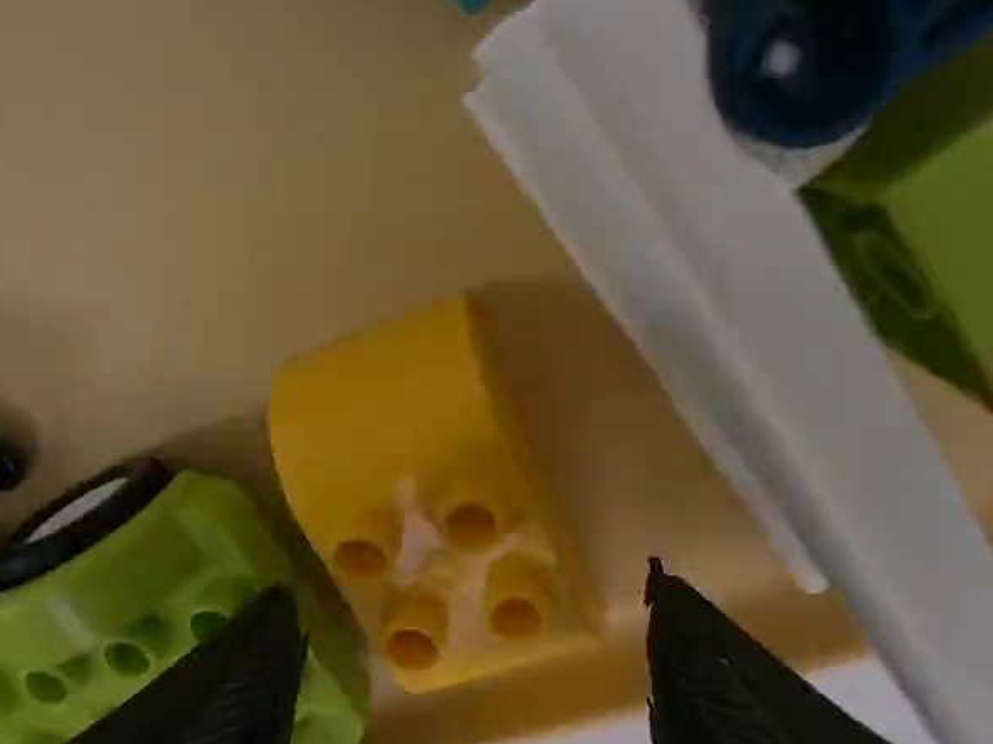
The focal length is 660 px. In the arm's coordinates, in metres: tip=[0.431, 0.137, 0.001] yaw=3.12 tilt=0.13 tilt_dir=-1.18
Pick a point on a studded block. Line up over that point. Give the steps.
Studded block: at (425, 492)
Where the gripper would land: (476, 609)
Error right in the image ≈ -0.007 m
Error up in the image ≈ 0.019 m
Image right, in the arm's axes = (cos(yaw), sin(yaw)) = (cos(3.12), sin(3.12)) = (-1.000, 0.022)
Image up, in the arm's axes = (-sin(yaw), cos(yaw)) = (-0.022, -1.000)
Move = error right × image right + error up × image up = -0.007 × (-1.000, 0.022) + 0.019 × (-0.022, -1.000) = (0.007, -0.019) m
Goal = tip + move = (0.431, 0.137) + (0.007, -0.019) = (0.438, 0.118) m
Length of the move = √(0.007² + (-0.019)²) = 0.02025 m
Lined up to begin with (within 0.02 m)? 0.02025 ≥ 0.02, so no
